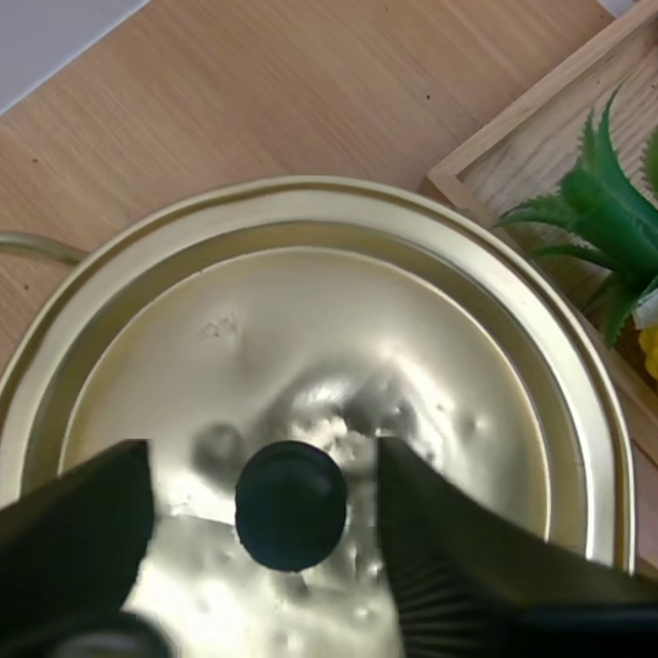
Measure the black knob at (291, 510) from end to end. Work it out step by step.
Physical size ≈ 2.8 cm
Edges: (291, 442), (291, 570)
Size in the image = 570 − 442 = 128 px
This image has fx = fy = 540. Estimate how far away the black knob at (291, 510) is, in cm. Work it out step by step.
Depth = focal length × physical size / size in the image = 540 × 2.8 / 128 = 11.8 cm
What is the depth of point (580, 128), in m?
0.218
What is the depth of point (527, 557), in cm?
6.5
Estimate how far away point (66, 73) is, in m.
0.234
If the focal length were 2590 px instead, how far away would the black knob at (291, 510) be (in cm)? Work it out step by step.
Depth = focal length × physical size / size in the image = 2590 × 2.8 / 128 = 56.7 cm
